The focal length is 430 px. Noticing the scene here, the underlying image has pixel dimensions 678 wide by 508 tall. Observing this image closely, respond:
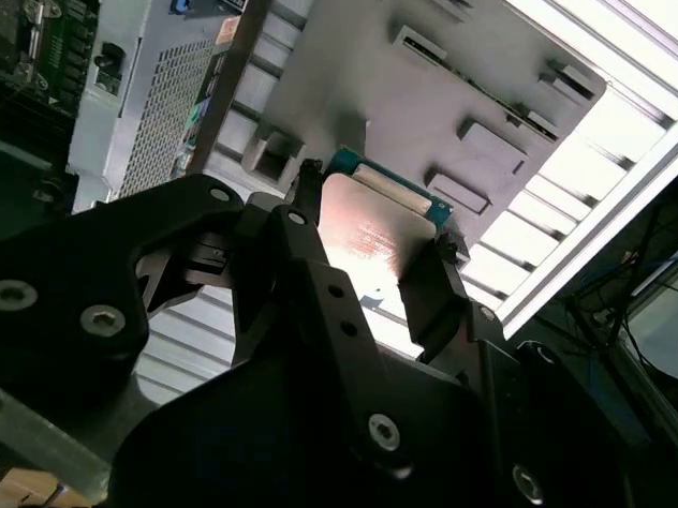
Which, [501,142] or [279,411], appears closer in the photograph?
[279,411]

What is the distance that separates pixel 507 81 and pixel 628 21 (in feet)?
0.29

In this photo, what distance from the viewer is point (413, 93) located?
0.33 meters

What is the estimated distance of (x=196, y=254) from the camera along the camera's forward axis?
0.339 feet

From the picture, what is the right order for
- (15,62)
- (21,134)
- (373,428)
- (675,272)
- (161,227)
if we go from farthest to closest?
1. (675,272)
2. (21,134)
3. (15,62)
4. (161,227)
5. (373,428)

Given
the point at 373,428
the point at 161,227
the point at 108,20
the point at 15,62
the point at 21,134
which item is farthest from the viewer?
the point at 21,134

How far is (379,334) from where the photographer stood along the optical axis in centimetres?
46.1

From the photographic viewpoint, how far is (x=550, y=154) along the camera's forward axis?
34.5 centimetres

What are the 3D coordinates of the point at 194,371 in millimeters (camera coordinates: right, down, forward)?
(-172, 140, 507)

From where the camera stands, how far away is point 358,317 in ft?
0.27

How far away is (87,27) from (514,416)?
0.36 meters

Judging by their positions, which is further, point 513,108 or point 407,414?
point 513,108

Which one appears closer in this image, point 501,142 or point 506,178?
point 501,142

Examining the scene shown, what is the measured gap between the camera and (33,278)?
0.06 metres

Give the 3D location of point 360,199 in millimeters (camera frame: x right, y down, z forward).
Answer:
(7, -18, 140)

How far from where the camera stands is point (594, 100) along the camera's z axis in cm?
29.9

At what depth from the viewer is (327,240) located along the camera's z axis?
5.88 inches

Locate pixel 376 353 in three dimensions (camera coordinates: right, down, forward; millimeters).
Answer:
(7, 18, 76)

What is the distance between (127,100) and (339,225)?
0.11m

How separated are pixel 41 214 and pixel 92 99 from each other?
17.9 centimetres

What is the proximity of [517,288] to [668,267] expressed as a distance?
93.7cm

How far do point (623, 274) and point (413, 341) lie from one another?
4.573 feet

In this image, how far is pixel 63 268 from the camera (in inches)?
2.68
